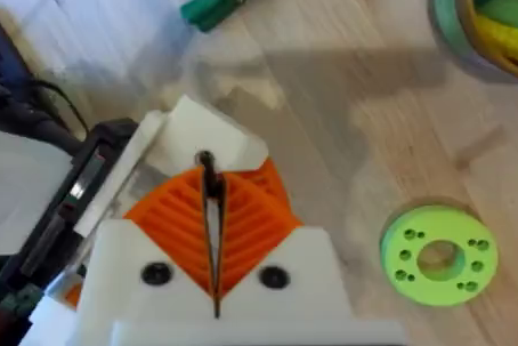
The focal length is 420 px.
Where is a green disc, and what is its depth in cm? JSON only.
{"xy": [434, 225], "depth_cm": 34.9}
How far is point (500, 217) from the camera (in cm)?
35.5
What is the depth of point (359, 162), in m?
0.366
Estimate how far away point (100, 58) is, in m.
0.389
